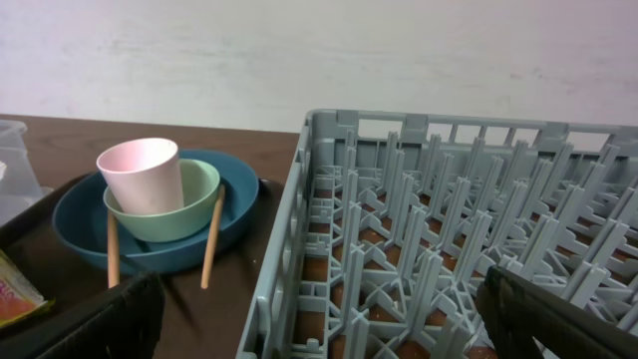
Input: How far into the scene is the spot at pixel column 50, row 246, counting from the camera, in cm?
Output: 33.6cm
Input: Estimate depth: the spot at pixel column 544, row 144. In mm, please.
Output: 433mm
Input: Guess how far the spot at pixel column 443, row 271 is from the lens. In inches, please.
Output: 12.1in
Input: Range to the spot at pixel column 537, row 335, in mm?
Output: 73mm
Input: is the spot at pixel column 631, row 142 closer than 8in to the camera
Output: Nope
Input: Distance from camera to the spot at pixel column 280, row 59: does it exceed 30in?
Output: Nope
